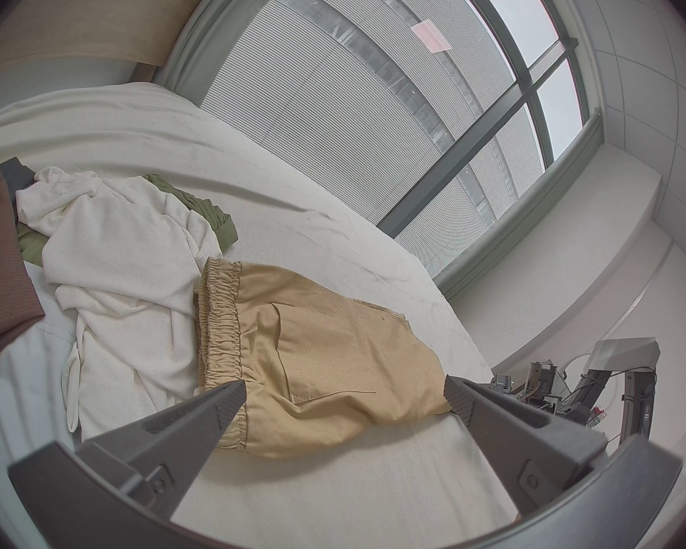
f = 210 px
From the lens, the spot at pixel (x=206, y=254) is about 20 centimeters away.
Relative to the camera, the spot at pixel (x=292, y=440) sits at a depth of 13 centimeters.
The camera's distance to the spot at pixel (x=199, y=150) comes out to 40 centimeters.
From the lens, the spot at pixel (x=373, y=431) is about 23 centimeters away.
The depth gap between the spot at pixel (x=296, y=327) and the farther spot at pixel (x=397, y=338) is 19 centimeters.
